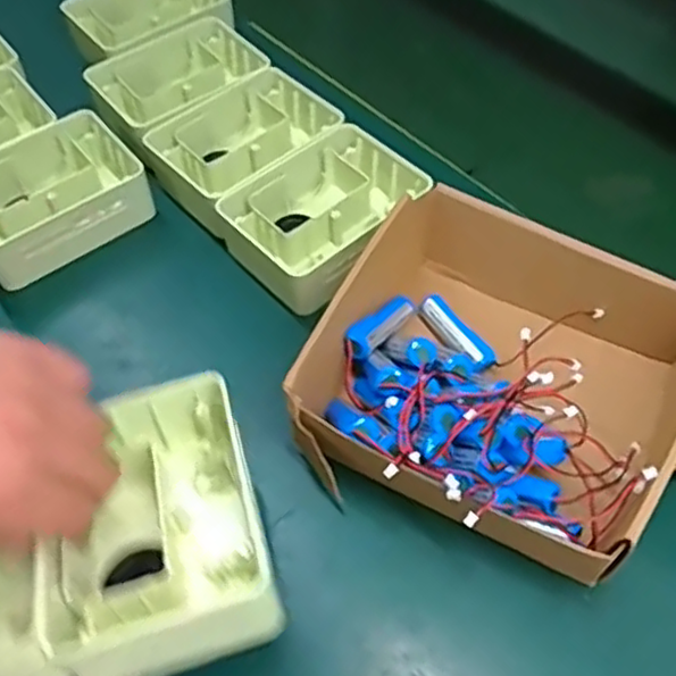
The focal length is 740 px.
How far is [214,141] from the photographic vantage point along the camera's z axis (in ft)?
2.195

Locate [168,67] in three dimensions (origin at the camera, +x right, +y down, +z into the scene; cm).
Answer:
(-16.0, -25.5, 71.1)

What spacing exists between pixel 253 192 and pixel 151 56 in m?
0.221

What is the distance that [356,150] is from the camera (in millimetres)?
620

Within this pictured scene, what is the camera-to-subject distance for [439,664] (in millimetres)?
411

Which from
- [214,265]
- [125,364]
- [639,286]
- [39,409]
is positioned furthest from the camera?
[214,265]

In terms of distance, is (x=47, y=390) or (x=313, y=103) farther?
(x=313, y=103)

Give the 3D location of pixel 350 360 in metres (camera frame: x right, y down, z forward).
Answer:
(0.008, 0.015, 0.487)

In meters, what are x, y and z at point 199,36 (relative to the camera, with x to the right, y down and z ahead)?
(-0.132, -0.286, 0.717)

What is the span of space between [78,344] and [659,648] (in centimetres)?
42.8

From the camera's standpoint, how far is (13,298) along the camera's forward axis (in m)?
0.600

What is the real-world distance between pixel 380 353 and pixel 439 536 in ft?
0.420

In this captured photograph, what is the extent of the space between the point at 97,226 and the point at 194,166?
96 millimetres

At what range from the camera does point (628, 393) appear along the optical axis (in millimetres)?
489

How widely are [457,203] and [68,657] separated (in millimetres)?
357

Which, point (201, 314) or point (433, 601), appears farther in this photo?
point (201, 314)

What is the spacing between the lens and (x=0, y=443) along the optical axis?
1.021ft

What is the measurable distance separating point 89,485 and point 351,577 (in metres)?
0.173

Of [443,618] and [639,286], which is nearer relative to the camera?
[443,618]

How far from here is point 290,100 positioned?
2.190 feet

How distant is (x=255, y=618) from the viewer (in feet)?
1.176

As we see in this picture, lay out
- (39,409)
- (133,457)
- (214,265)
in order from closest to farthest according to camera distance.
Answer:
1. (39,409)
2. (133,457)
3. (214,265)

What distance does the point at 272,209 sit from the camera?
600mm
